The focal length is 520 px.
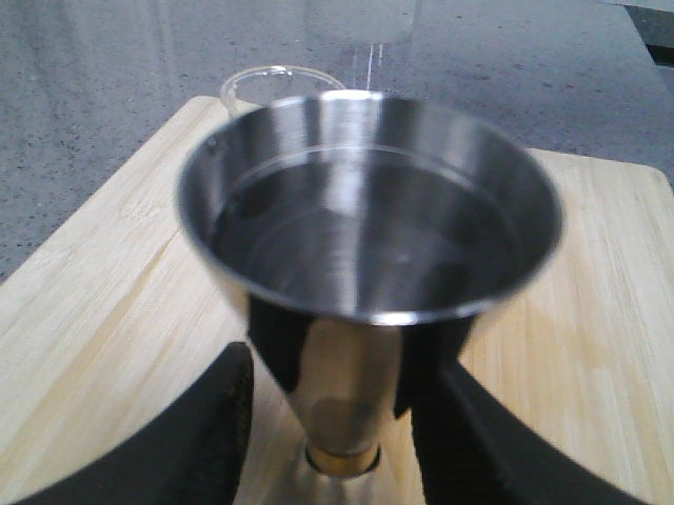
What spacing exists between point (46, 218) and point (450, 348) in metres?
0.249

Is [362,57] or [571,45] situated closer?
[362,57]

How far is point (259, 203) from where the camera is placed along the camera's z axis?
9.0 centimetres

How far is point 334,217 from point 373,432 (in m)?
0.044

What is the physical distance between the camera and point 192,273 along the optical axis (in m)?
0.211

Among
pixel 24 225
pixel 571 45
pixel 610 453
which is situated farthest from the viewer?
pixel 571 45

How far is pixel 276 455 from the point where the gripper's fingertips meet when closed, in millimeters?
55

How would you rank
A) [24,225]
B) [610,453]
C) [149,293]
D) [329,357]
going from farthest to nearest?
[24,225] > [149,293] > [610,453] > [329,357]

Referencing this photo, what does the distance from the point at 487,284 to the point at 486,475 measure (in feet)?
0.091

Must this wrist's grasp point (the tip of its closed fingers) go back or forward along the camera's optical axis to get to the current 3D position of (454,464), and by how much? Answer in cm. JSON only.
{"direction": "back", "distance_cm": 2.9}

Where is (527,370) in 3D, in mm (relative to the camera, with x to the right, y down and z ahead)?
(66, 49, 183)

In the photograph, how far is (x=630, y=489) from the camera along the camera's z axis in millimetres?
154

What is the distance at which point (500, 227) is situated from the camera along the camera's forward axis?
8.3cm

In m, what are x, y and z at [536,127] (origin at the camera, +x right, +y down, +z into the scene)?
(0.137, -0.072, 0.361)

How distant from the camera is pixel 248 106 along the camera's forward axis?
12.74 inches

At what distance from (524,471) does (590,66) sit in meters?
0.458

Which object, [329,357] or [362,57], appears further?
[362,57]

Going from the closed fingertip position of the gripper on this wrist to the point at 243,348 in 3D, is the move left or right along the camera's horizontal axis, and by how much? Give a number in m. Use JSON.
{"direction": "left", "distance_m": 0.019}

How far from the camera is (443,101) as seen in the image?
0.384 meters

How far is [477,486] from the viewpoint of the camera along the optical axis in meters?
0.076

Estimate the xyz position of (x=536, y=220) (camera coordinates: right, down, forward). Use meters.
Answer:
(0.028, -0.002, 0.074)

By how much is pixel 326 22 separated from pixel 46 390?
424mm

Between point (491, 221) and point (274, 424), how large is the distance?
0.109 metres

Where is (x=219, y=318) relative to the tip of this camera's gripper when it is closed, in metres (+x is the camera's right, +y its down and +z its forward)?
(-0.044, -0.001, 0.078)

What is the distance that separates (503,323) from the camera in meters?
0.199

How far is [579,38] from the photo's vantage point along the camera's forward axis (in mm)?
502

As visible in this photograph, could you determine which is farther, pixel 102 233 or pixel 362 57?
pixel 362 57
